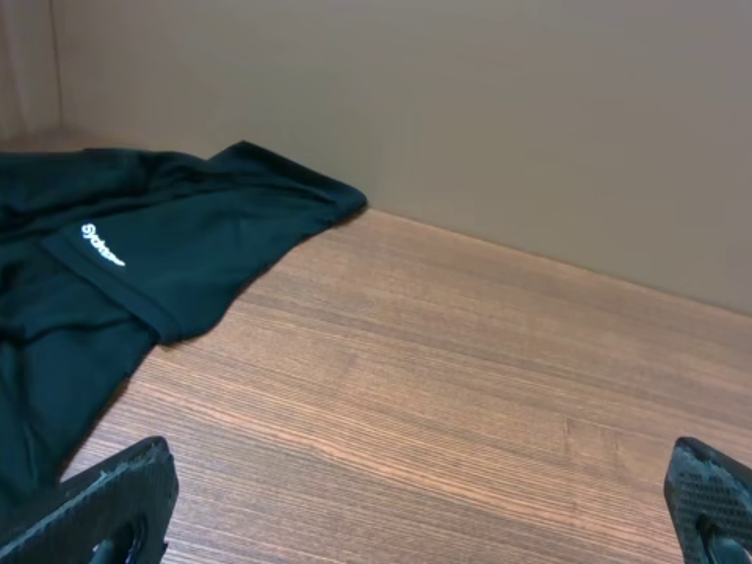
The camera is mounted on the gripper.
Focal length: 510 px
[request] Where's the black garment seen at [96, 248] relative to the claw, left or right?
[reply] left
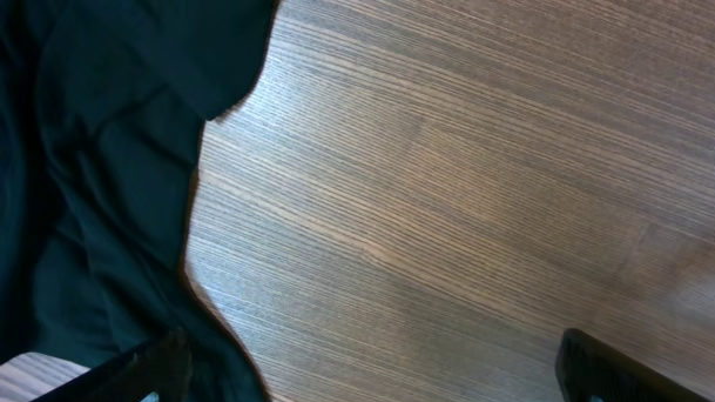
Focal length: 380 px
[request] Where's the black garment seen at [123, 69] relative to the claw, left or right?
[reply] left
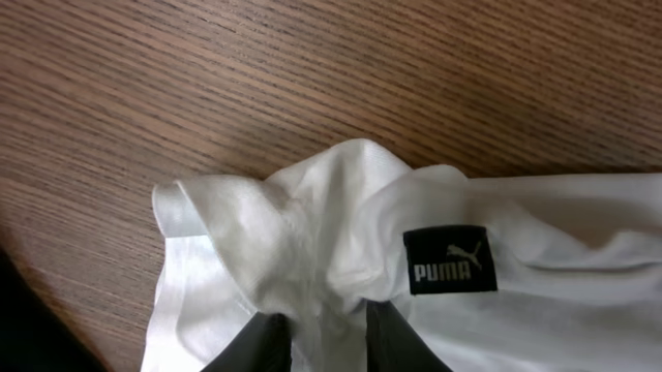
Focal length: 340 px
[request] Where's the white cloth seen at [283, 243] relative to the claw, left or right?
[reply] left
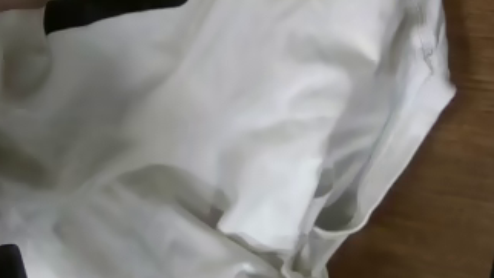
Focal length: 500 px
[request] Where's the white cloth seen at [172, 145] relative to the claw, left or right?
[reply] left
